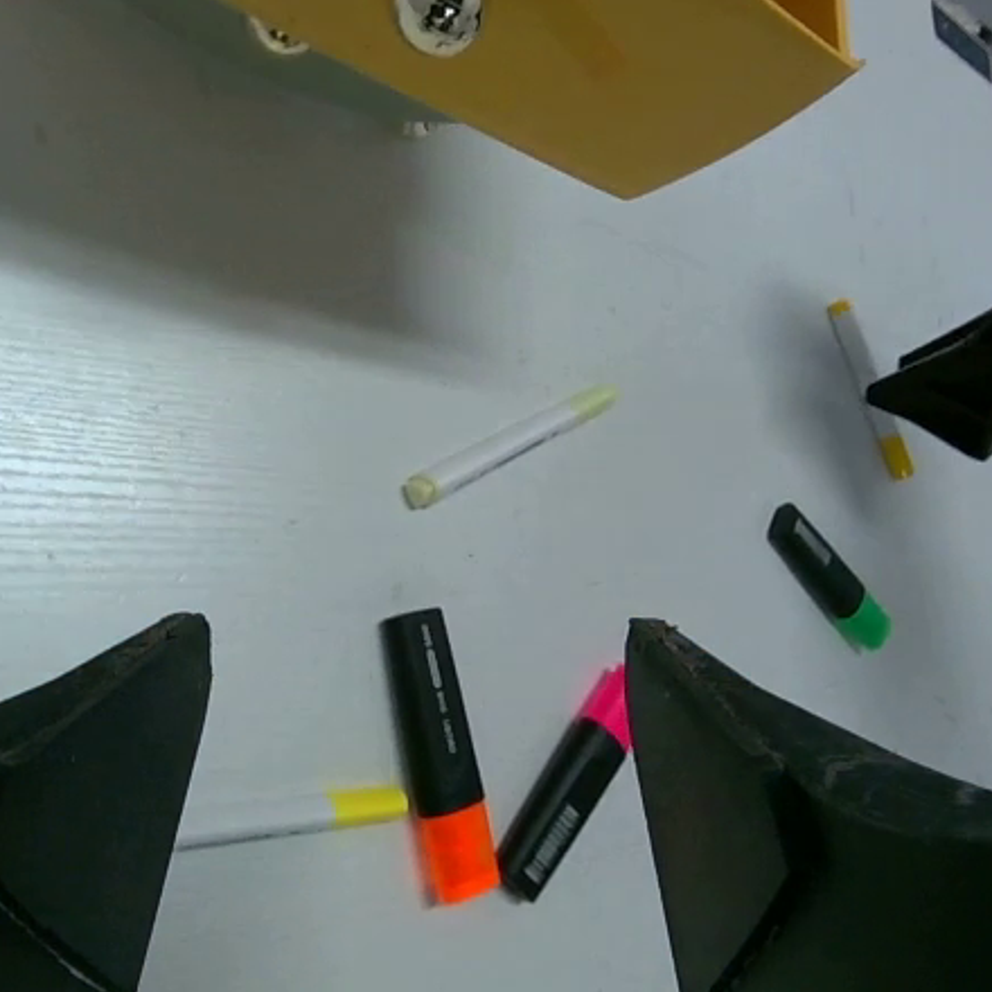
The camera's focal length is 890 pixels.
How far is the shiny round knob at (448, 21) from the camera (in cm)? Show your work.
Physical size ~ 1.8 cm
Endpoints: (400, 21), (481, 21)
Size in the image = 481 - 400 = 81 px
Distance from the camera = focal length * physical size / size in the image = 890 * 1.8 / 81 = 19.8 cm
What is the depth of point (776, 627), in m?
0.47
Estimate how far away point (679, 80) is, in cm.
22.4
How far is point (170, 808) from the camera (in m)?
0.13
